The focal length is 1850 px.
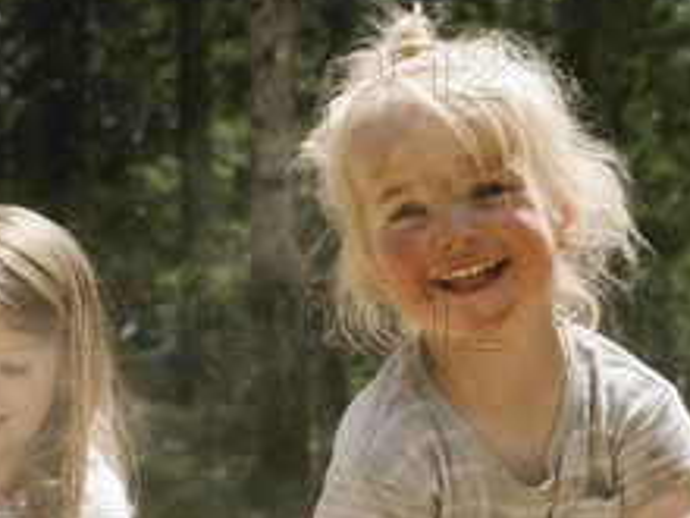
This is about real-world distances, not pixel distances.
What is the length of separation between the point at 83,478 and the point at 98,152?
11791mm

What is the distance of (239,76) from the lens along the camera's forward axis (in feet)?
51.6

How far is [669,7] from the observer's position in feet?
49.0

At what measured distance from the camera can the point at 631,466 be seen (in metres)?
2.90

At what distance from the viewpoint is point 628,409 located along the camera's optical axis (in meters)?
2.93

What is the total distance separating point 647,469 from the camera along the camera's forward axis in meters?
2.89

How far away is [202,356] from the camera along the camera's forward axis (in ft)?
41.4

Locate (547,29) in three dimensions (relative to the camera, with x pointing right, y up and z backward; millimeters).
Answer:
(1595, 1796, -14747)

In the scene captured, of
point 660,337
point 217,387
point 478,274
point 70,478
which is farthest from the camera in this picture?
point 660,337

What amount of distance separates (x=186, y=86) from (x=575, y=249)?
11.1 meters

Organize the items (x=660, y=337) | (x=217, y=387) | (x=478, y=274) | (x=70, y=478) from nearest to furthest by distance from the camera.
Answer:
(x=478, y=274)
(x=70, y=478)
(x=217, y=387)
(x=660, y=337)

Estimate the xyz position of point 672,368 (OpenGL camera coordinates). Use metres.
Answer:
(2.99, -1.00, -16.80)

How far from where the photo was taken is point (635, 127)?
595 inches

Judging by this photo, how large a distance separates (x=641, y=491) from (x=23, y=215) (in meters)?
1.48

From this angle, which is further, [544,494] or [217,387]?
[217,387]

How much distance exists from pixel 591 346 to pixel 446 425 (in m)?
0.30

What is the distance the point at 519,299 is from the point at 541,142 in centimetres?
26

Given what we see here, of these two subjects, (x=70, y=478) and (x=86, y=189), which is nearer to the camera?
(x=70, y=478)

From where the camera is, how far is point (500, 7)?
51.3 feet

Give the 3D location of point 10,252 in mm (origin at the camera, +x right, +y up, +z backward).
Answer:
(-635, 11, -3557)

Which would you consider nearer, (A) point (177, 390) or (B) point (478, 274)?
(B) point (478, 274)

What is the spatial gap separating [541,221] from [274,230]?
7084mm

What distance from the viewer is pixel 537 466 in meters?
2.91
